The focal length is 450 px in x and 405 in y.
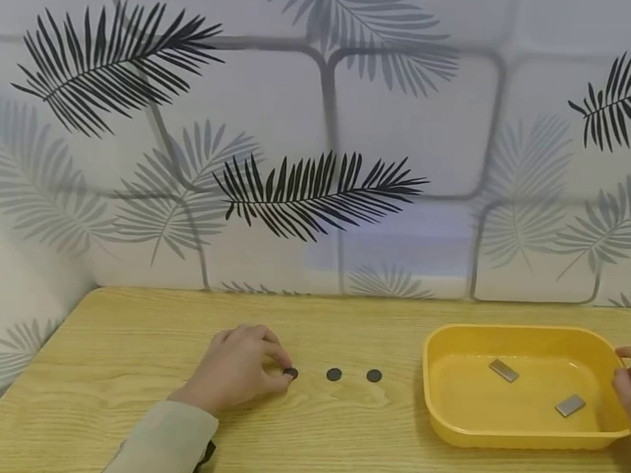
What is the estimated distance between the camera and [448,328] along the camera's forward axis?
22.83 inches

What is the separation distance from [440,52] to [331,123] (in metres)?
0.151

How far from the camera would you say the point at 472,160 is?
1.761 ft

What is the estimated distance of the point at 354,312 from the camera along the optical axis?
2.211ft

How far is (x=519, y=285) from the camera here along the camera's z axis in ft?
2.054

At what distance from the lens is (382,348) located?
0.610 m

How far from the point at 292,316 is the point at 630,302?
51.9 centimetres

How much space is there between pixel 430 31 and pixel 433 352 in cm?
41.9

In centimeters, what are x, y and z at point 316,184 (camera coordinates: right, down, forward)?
(0.4, -7.4, 60.1)

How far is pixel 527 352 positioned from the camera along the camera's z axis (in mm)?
554

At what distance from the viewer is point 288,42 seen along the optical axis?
1.637 feet

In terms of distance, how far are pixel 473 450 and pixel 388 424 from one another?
0.103 meters

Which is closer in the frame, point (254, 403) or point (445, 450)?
point (445, 450)

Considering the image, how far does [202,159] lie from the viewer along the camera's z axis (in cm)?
60.6

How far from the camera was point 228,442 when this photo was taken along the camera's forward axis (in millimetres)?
527

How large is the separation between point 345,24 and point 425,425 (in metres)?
0.494

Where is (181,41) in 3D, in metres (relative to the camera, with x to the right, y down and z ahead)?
(-0.130, -0.218, 0.512)

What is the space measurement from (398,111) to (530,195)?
207 millimetres

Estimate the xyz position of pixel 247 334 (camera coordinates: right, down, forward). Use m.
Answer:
(-0.080, 0.133, 0.570)
